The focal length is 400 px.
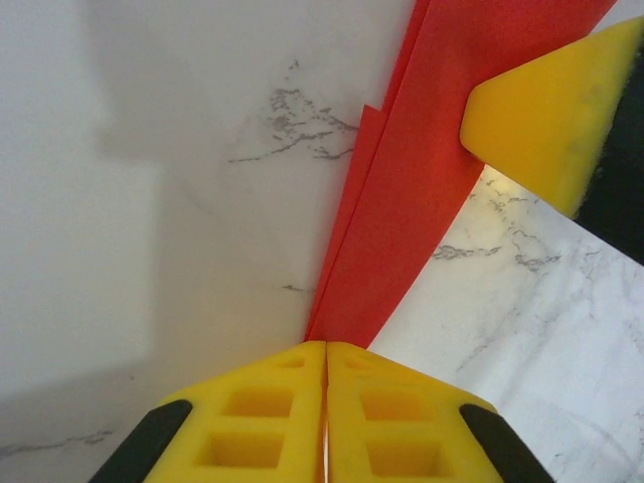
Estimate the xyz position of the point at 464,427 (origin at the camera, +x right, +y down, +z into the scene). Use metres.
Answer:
(0.021, 0.027, 0.057)

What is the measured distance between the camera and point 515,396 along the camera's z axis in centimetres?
15.0

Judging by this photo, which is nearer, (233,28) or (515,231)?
(233,28)

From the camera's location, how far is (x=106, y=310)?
0.066 m

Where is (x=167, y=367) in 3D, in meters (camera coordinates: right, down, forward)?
(-0.029, 0.024, 0.074)

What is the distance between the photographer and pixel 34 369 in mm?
62

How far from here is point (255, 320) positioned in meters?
0.082

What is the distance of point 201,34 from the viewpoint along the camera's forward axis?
6.5 cm

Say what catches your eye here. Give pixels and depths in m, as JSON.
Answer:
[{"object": "paper", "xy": [403, 221], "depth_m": 0.097}]

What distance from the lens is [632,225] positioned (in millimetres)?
68

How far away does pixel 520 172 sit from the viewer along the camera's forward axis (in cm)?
8.1

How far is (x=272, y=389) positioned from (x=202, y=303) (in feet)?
0.068

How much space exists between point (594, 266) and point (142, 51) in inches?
7.03

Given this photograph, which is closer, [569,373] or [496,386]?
[496,386]

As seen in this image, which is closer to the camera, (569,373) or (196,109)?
(196,109)

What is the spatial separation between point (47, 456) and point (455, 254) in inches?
4.00

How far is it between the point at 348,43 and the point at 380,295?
0.058m

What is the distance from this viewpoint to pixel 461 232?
11.1 cm
